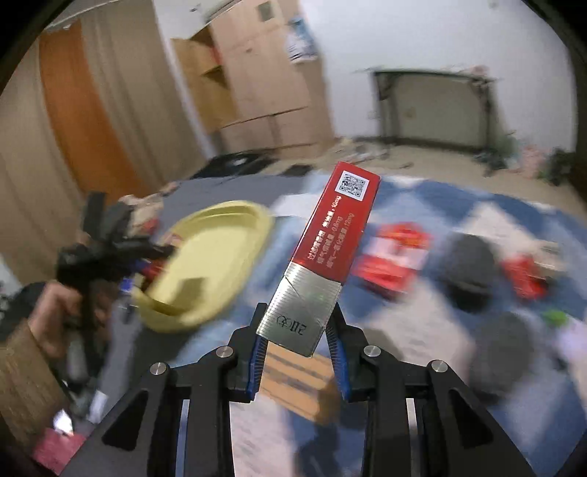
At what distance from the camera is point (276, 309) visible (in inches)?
3.21

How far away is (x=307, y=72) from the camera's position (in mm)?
1549

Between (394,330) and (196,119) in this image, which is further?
(196,119)

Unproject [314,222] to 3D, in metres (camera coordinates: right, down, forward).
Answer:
(0.007, -0.011, 0.089)

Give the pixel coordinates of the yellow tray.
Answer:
[217, 250]

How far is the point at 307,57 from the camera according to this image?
145.4 centimetres

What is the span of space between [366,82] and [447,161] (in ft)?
3.11

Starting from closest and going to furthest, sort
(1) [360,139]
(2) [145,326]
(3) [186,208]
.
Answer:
1. (2) [145,326]
2. (3) [186,208]
3. (1) [360,139]

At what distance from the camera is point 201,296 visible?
1.211 ft

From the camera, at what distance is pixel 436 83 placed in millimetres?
1181

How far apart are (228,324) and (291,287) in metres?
0.29

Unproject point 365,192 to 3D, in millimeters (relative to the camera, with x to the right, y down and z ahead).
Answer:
(31, -25, 95)

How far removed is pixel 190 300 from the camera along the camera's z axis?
14.51 inches

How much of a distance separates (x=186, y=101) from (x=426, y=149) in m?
2.46

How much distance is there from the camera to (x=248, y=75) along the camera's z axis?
5.302ft

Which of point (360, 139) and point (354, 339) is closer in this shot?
point (354, 339)

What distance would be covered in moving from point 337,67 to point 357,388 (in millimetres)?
2208

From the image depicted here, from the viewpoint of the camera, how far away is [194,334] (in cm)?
33.1
